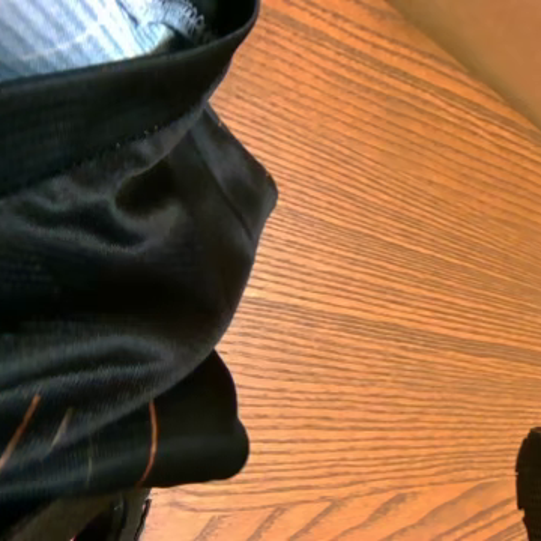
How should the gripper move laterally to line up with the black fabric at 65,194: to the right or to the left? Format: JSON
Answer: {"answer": "left"}
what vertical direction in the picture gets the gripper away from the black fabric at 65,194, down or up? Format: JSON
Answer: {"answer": "down"}
